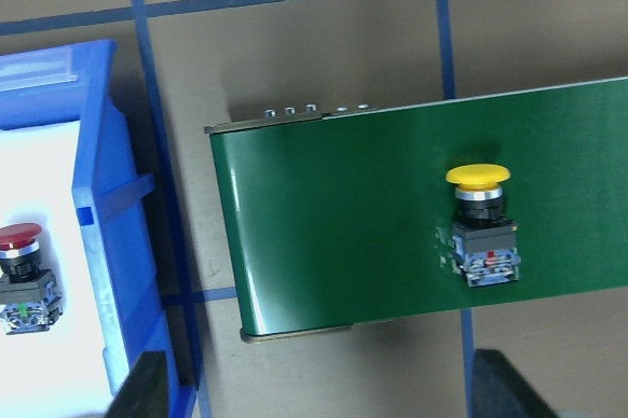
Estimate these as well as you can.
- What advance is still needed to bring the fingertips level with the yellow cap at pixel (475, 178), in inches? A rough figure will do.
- The forward offset of the yellow cap at pixel (475, 178) from the gripper's fingertips along the gripper's pointing direction is 7 inches.
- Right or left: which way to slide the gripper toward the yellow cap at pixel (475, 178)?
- With the gripper as reference, the yellow cap at pixel (475, 178) sits to the right.
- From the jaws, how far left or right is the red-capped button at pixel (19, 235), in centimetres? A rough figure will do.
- The horizontal offset in the image from the tool tip to the red-capped button at pixel (19, 235) is 21 centimetres to the left.
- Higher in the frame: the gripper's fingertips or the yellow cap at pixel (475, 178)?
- The yellow cap at pixel (475, 178) is higher in the frame.
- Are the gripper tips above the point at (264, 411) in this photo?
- Yes.
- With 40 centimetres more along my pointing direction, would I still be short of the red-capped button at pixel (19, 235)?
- no
